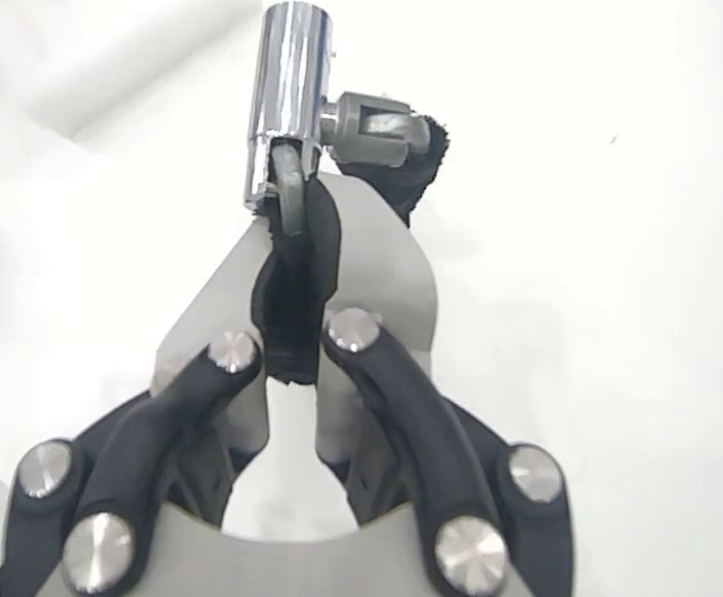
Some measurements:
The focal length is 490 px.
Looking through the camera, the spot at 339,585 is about 2.4in away.
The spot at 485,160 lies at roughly 11.8in from the camera.
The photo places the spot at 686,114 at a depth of 12.0in.
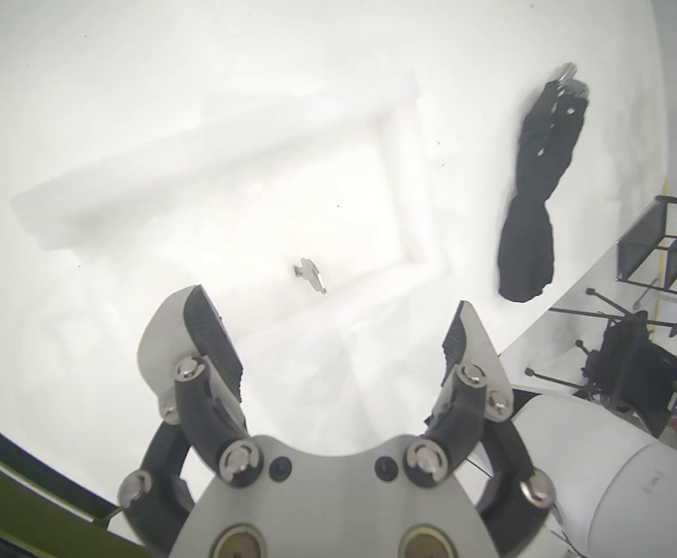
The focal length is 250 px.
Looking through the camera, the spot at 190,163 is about 6.9in away.
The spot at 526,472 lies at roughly 2.5in from the camera.
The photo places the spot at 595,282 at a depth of 68.3in.
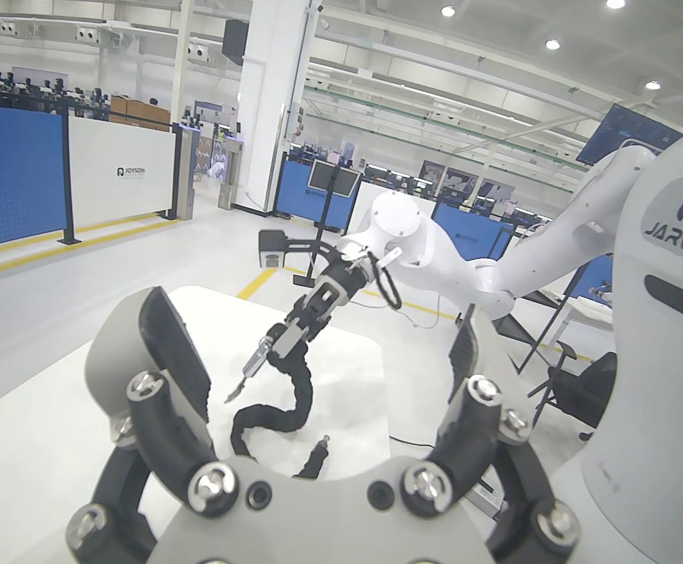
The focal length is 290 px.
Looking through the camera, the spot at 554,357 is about 115.5in away.
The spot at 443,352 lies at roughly 96.4in from the camera.
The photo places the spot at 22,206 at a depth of 76.0in.
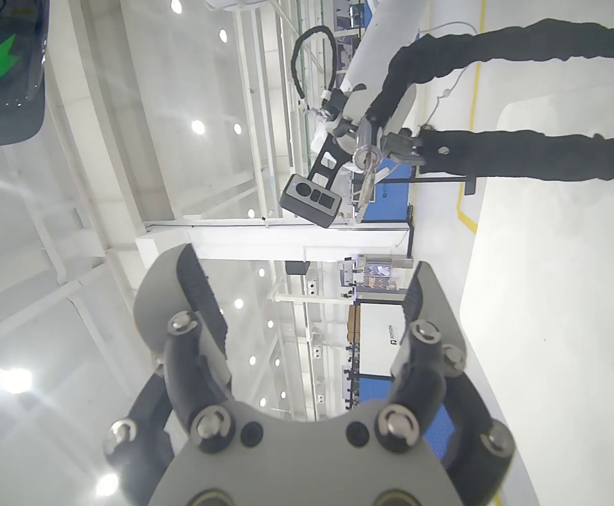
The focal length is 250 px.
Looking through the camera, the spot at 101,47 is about 124.1in away.
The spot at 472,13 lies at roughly 86.0in from the camera.
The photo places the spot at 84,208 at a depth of 141.4in.
